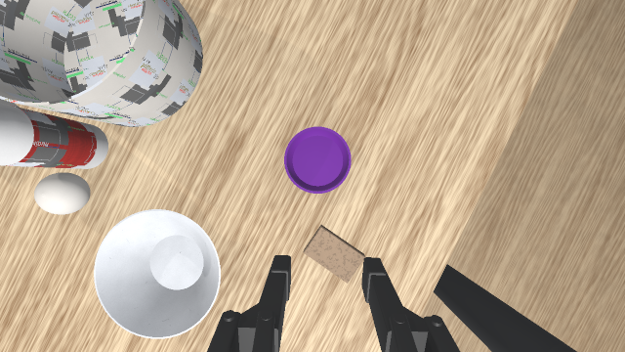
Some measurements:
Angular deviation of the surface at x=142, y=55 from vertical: 2 degrees
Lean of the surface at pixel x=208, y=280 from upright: 40 degrees
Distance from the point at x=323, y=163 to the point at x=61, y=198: 23.8 cm
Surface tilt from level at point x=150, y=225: 51 degrees
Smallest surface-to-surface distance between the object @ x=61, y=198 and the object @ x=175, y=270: 4.8 cm
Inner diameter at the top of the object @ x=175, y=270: 11.0 cm
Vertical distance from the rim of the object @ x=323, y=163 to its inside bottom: 1.1 cm
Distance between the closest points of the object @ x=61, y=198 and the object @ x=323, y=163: 19.1 cm
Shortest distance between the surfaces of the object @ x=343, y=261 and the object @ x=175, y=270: 7.5 cm
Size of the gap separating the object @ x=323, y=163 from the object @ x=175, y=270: 8.7 cm
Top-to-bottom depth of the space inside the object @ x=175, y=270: 3.4 cm
